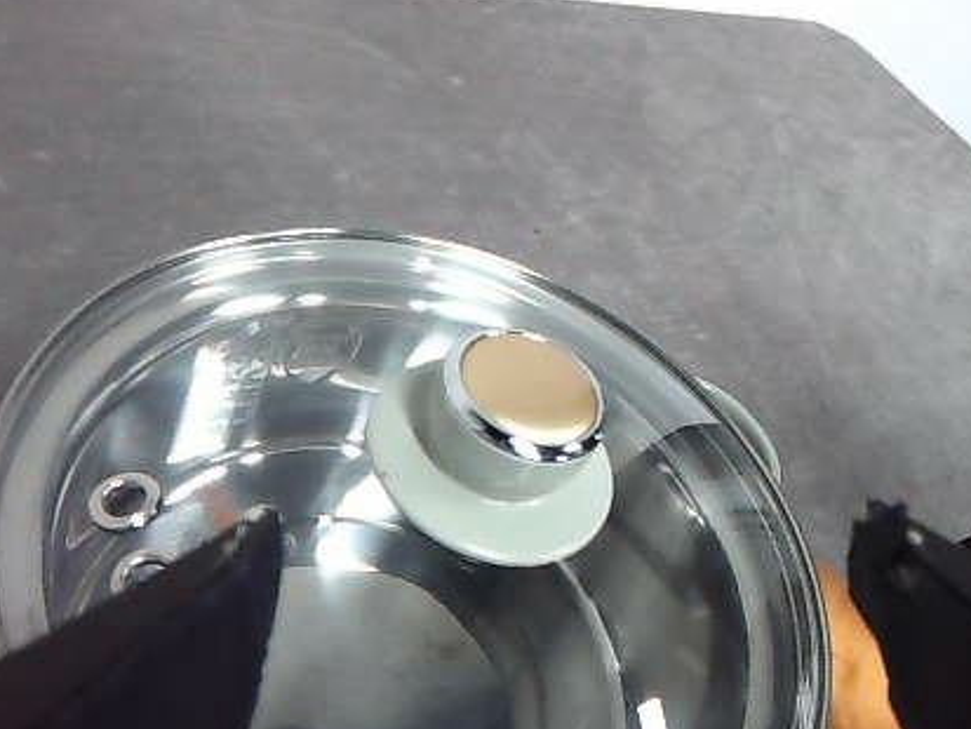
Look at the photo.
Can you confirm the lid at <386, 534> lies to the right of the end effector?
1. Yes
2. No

2

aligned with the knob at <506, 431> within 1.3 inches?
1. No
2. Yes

1

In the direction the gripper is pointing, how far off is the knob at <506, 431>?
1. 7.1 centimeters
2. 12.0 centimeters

2

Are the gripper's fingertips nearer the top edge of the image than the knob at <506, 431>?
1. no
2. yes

1

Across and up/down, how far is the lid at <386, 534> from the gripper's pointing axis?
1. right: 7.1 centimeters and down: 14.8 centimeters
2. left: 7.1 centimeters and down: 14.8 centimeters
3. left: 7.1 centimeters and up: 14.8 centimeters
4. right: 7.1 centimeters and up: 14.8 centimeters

2

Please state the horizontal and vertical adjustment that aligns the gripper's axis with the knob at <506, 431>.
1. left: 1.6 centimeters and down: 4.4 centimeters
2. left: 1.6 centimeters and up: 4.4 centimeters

1

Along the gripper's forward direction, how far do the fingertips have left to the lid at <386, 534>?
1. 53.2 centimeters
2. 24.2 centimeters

2

